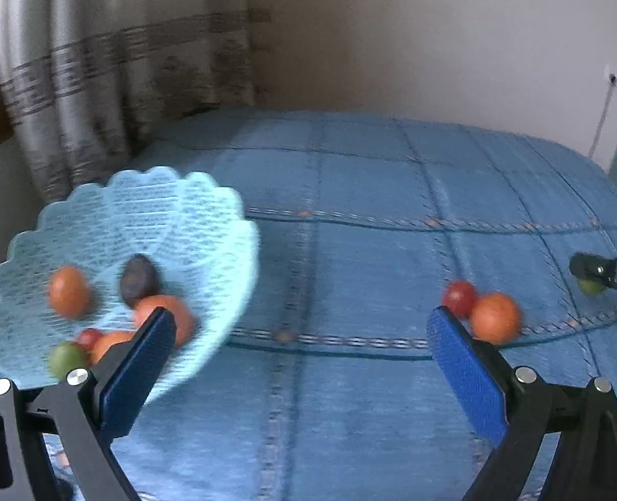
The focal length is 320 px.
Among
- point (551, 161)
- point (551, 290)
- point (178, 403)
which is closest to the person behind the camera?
point (178, 403)

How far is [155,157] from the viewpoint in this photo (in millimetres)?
354

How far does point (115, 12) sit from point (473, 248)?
0.507 meters

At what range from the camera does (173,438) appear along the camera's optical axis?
0.489ft

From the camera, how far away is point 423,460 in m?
0.146

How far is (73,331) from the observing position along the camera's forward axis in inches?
7.41

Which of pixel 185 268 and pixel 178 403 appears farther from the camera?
pixel 185 268

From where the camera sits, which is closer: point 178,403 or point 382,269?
point 178,403

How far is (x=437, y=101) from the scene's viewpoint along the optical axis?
1006 mm

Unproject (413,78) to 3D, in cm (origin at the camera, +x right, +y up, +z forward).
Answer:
(38.5, 60.4, 96.2)

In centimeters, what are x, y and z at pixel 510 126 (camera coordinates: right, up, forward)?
(82.6, 48.0, 101.1)

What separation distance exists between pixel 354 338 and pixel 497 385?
14.5 centimetres

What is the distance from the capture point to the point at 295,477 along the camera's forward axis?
0.461 feet

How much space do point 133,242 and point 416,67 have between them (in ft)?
3.533

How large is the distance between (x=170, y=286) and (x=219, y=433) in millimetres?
120

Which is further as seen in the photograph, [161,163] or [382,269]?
[161,163]

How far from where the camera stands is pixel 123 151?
0.331 meters

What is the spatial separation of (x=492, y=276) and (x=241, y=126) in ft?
1.293

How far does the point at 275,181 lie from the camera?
0.331 m

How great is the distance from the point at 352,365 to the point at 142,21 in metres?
0.468

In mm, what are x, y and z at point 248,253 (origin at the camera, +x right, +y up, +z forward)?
(-35, -2, 185)

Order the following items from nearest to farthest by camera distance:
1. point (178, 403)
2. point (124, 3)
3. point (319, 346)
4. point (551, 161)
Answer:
point (178, 403) < point (319, 346) < point (124, 3) < point (551, 161)

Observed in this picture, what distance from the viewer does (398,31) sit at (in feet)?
2.797
